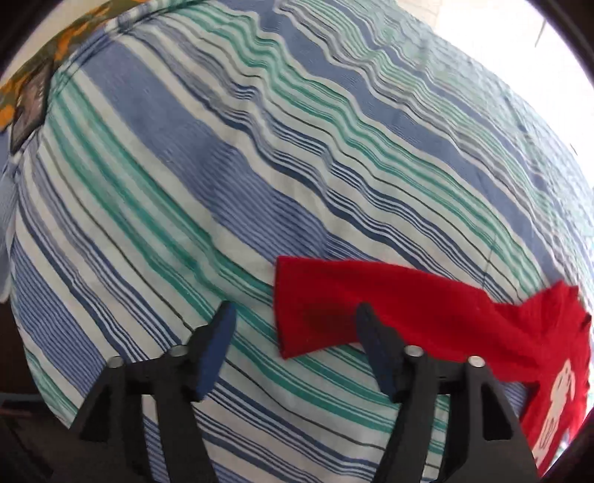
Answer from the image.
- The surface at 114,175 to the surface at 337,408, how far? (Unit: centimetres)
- 22 cm
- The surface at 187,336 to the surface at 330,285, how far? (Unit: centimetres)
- 9 cm
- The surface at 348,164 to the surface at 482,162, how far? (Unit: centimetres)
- 19 cm
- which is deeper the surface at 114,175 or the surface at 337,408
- The surface at 114,175
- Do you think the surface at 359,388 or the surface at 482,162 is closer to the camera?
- The surface at 359,388
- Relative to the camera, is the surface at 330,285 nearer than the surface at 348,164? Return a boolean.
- True
